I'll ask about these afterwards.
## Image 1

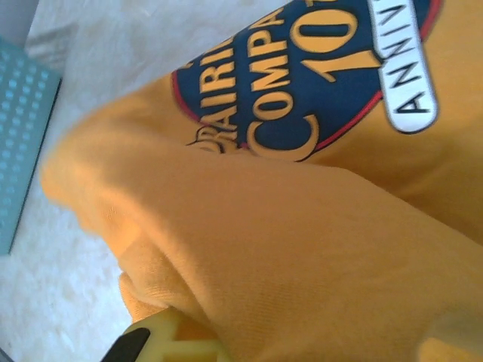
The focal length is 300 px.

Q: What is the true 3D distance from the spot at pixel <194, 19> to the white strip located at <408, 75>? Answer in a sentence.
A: The distance separating the spot at pixel <194, 19> and the white strip located at <408, 75> is roughly 24.5 centimeters.
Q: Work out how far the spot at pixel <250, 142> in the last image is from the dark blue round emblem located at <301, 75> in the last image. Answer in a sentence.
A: The distance separating the spot at pixel <250, 142> in the last image and the dark blue round emblem located at <301, 75> in the last image is roughly 4.7 centimeters.
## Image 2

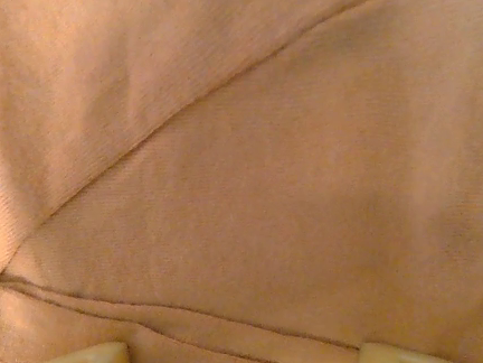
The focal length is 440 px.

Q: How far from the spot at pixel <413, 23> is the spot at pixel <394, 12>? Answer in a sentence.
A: In the real scene, the spot at pixel <394, 12> and the spot at pixel <413, 23> are separated by 0.4 centimeters, point to point.
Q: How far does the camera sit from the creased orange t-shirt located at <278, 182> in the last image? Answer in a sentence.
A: The z-distance from the camera to the creased orange t-shirt located at <278, 182> in the last image is 9.1 centimeters.
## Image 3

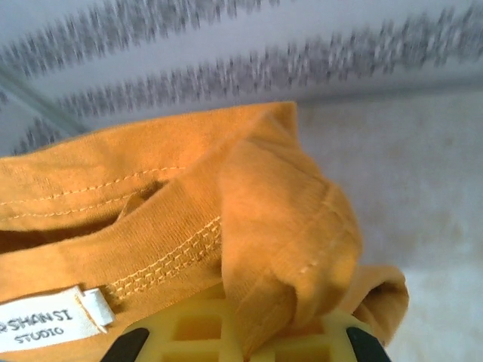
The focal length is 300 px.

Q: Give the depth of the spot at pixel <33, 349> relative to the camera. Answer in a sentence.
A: In this image, the depth of the spot at pixel <33, 349> is roughly 10.5 centimeters.
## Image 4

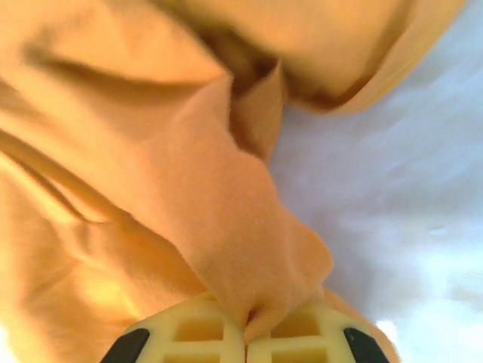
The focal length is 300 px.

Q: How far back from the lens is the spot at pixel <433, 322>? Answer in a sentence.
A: The spot at pixel <433, 322> lies at roughly 15.2 centimeters from the camera.
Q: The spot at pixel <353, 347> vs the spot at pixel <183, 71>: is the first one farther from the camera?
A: No
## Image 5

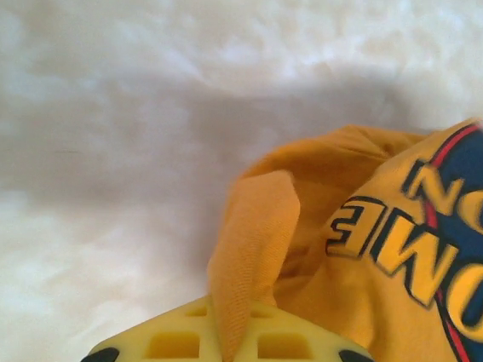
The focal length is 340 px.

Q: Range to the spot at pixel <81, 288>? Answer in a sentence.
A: In this image, the depth of the spot at pixel <81, 288> is roughly 15.9 centimeters.
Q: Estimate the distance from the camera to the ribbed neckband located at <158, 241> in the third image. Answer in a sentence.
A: Relative to the camera, the ribbed neckband located at <158, 241> in the third image sits at a depth of 9.1 centimeters.
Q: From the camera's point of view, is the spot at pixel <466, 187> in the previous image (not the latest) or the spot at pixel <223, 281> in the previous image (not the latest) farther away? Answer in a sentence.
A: Of the spot at pixel <223, 281> in the previous image (not the latest) and the spot at pixel <466, 187> in the previous image (not the latest), the more remote from the camera is the spot at pixel <466, 187> in the previous image (not the latest).
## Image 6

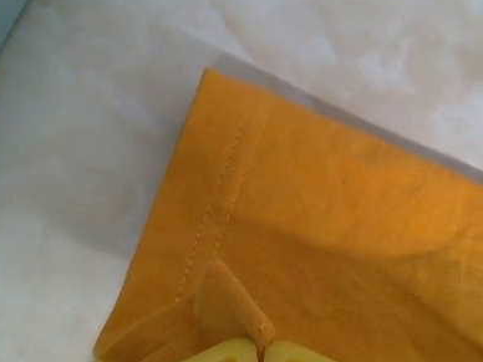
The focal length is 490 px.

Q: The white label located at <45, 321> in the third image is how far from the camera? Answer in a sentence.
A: The white label located at <45, 321> in the third image is at a depth of 9.9 centimeters.
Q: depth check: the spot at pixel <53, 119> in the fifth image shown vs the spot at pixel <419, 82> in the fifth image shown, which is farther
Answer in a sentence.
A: When the spot at pixel <53, 119> in the fifth image shown and the spot at pixel <419, 82> in the fifth image shown are compared by camera distance, the farther is the spot at pixel <419, 82> in the fifth image shown.
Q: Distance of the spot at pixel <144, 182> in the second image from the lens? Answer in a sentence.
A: The z-distance from the camera to the spot at pixel <144, 182> in the second image is 9.8 centimeters.
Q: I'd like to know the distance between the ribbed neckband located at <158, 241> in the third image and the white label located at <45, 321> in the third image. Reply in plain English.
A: Straight-line distance, the ribbed neckband located at <158, 241> in the third image to the white label located at <45, 321> in the third image: 5.1 centimeters.
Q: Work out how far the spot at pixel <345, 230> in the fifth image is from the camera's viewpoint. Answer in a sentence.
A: The estimated depth of the spot at pixel <345, 230> in the fifth image from the camera is 14.6 centimeters.
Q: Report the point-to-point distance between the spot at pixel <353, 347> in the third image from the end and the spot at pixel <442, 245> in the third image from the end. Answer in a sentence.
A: distance from the spot at pixel <353, 347> in the third image from the end to the spot at pixel <442, 245> in the third image from the end is roughly 12.4 centimeters
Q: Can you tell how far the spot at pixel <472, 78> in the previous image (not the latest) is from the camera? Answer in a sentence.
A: The spot at pixel <472, 78> in the previous image (not the latest) is at a depth of 22.8 centimeters.
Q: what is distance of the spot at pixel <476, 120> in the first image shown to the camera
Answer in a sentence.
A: The camera sees the spot at pixel <476, 120> in the first image shown at a depth of 12.8 centimeters.
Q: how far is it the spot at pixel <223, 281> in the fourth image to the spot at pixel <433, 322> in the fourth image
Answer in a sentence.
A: A straight line from the spot at pixel <223, 281> in the fourth image to the spot at pixel <433, 322> in the fourth image would be 13.4 centimeters long.
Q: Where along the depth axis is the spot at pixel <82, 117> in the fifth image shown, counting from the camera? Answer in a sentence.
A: Seen from the camera, the spot at pixel <82, 117> in the fifth image shown lies at a depth of 17.1 centimeters.
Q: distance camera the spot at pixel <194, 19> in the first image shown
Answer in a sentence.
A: In camera coordinates, the spot at pixel <194, 19> in the first image shown has a depth of 31.1 centimeters.
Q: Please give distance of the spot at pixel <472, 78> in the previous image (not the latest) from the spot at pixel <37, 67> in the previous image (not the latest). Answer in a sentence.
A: The estimated distance from the spot at pixel <37, 67> in the previous image (not the latest) to the spot at pixel <472, 78> in the previous image (not the latest) is 26.5 centimeters.
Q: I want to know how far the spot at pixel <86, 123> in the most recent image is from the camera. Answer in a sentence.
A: In camera coordinates, the spot at pixel <86, 123> in the most recent image has a depth of 15.4 centimeters.
